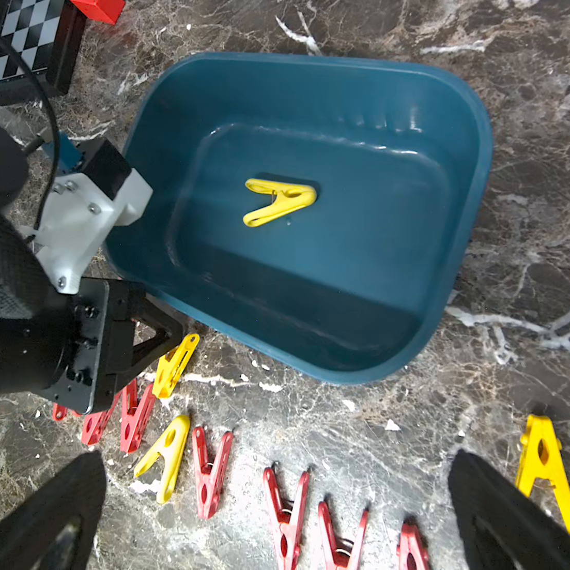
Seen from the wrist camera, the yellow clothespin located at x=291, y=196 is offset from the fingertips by 11 millimeters to the right.
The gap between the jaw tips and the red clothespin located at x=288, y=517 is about 170 millimeters.
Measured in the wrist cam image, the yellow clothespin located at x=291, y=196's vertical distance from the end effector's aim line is 15 millimeters up.
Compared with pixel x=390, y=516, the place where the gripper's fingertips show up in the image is higher.
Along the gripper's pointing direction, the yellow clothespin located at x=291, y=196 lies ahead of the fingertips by 198 millimeters.
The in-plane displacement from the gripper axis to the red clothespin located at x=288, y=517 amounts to 8 millimeters to the right and 153 millimeters down.
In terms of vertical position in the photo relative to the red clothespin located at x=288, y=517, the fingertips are further up.
